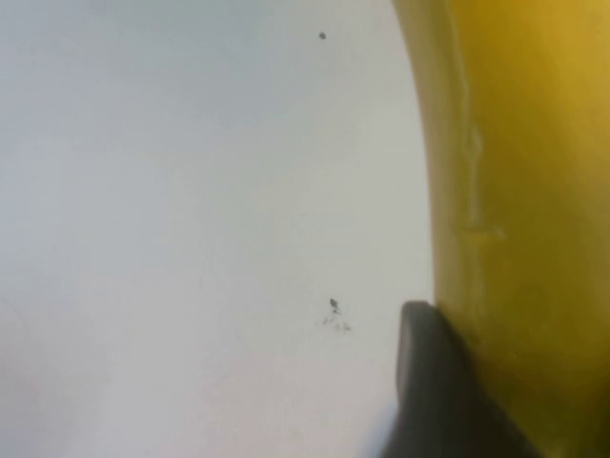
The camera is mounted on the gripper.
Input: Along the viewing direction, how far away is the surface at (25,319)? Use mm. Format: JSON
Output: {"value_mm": 288}
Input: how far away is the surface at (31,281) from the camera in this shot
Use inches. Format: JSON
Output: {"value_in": 11.4}
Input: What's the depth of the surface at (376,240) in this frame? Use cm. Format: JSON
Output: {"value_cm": 26.8}
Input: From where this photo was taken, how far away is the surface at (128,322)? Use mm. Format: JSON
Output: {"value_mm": 281}
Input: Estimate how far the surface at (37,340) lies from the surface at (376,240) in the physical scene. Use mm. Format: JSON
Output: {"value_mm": 172}
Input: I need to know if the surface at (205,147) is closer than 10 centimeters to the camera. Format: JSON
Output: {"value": false}
